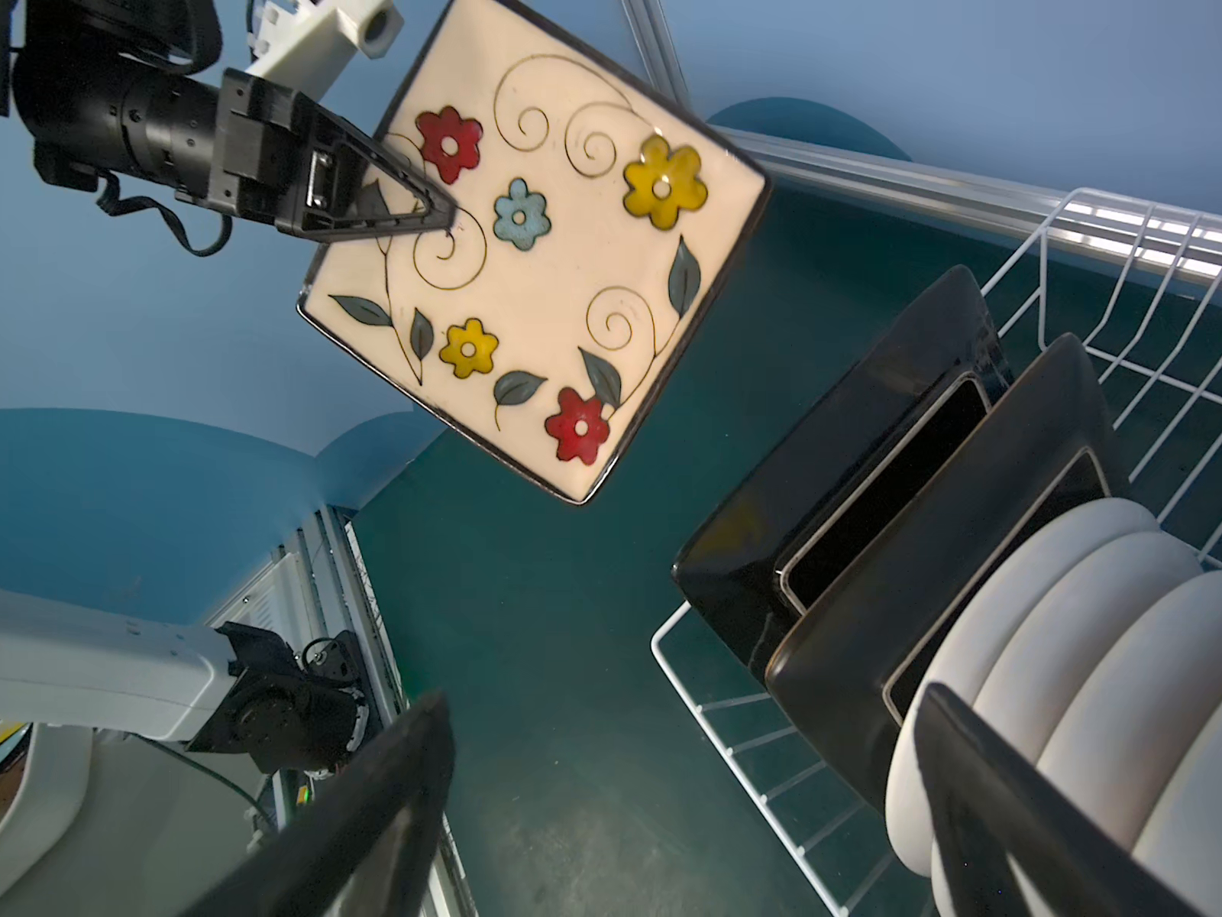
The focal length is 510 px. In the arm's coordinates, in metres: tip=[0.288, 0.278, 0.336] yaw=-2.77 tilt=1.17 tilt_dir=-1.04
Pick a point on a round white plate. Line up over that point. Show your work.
Round white plate: at (1113, 517)
Going straight down, the gripper lands at: (842, 813)
Offset right in the picture: about 0.149 m
Offset up in the picture: about 0.086 m
Picture right, in the arm's axes = (cos(yaw), sin(yaw)) = (cos(-2.77), sin(-2.77)) = (-0.932, -0.363)
Picture up, in the arm's axes = (-sin(yaw), cos(yaw)) = (0.363, -0.932)
Move = offset right * picture right + offset up * picture up = 0.149 * (-0.932, -0.363) + 0.086 * (0.363, -0.932) = (-0.108, -0.134) m
Goal = tip + move = (0.288, 0.278) + (-0.108, -0.134) = (0.180, 0.144) m
Length of the move = sqrt((-0.108)^2 + (-0.134)^2) = 0.172 m
Lined up before moving (within 0.02 m)? 0.172 >= 0.02, so no
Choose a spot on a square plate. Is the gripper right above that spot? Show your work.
Square plate: at (528, 319)
Going straight down, the gripper lands at: (842, 813)
Offset right in the picture: about -0.111 m
Offset up in the picture: about 0.214 m
Picture right, in the arm's axes = (cos(yaw), sin(yaw)) = (cos(-2.77), sin(-2.77)) = (-0.932, -0.363)
Picture up, in the arm's axes = (-sin(yaw), cos(yaw)) = (0.363, -0.932)
Move = offset right * picture right + offset up * picture up = -0.111 * (-0.932, -0.363) + 0.214 * (0.363, -0.932) = (0.181, -0.159) m
Goal = tip + move = (0.288, 0.278) + (0.181, -0.159) = (0.469, 0.119) m
Length of the move = sqrt(0.181^2 + (-0.159)^2) = 0.241 m
Lined up (within 0.02 m)? 0.241 >= 0.02, so no
